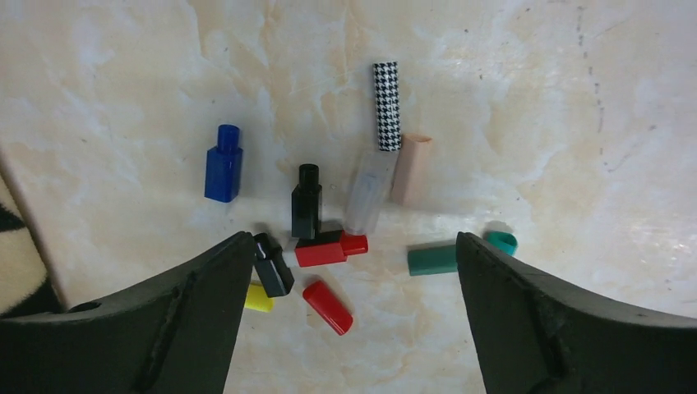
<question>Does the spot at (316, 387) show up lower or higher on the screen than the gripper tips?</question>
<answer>lower</answer>
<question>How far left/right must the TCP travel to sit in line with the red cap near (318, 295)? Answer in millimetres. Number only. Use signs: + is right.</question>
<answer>-19</answer>
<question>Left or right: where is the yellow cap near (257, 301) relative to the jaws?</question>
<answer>left</answer>
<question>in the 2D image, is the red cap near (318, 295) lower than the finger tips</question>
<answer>yes</answer>
